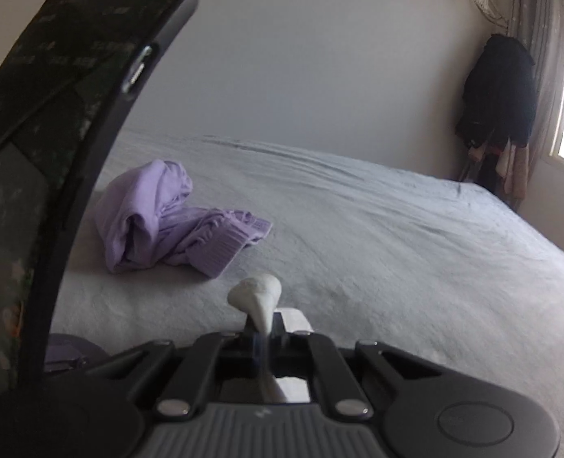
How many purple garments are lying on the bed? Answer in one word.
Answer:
One
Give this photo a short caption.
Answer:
Gripper over a rumpled bed
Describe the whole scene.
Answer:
A black gripper reaches over a bed covered with a wrinkled grey sheet, with something pale and fabric-like at its jaws. A crumpled purple garment lies further back on the bed. Dark clothing hangs in the far corner beside a curtain and a bright window, and a dark object with a rounded edge fills the left side.
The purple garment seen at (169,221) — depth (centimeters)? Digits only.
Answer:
24.4
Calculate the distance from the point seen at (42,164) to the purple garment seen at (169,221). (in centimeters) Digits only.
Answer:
19.4
